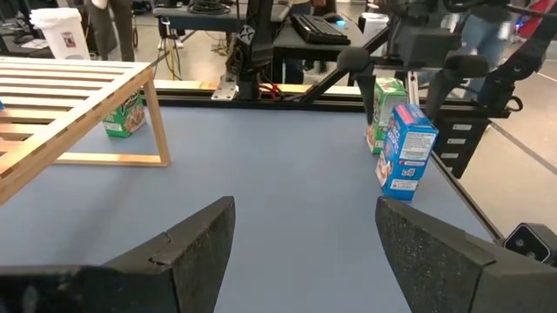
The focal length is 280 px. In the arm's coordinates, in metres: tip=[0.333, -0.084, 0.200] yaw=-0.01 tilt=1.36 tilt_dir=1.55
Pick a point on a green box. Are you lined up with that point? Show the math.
Green box: pixel (387, 96)
Going straight down, the gripper lands: below the image
Error right in the image: about 0.168 m
Error up in the image: about 0.364 m
Image right, in the arm's axes = (cos(yaw), sin(yaw)) = (cos(-0.01), sin(-0.01)) = (1.000, -0.010)
Image up, in the arm's axes = (-sin(yaw), cos(yaw)) = (0.010, 1.000)
Move = error right * image right + error up * image up = 0.168 * (1.000, -0.010) + 0.364 * (0.010, 1.000) = (0.172, 0.362) m
Target = tip + move = (0.333, -0.084) + (0.172, 0.362) = (0.505, 0.278) m
Distance to move = sqrt(0.172^2 + 0.362^2) = 0.401 m
Lined up (within 0.02 m)? 0.401 >= 0.02, so no
